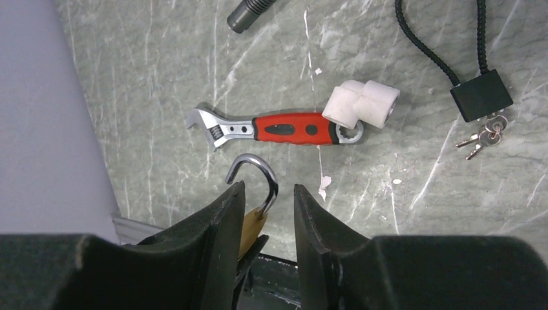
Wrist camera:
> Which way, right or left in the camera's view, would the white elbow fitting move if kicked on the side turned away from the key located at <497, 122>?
Right.
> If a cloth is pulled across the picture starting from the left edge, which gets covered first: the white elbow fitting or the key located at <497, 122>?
The white elbow fitting.
